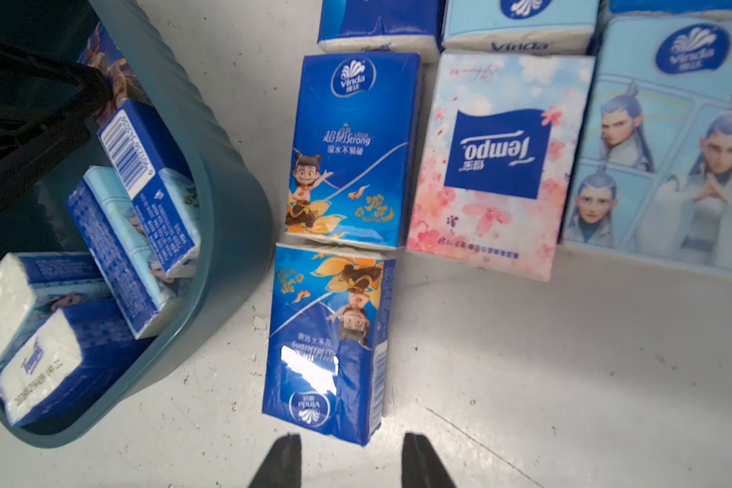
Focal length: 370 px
what's the forward distance to the box at pixel 334,285 from the fingertips along the tool axis
No need to be exact.
Answer:
Approximately 0.07 metres
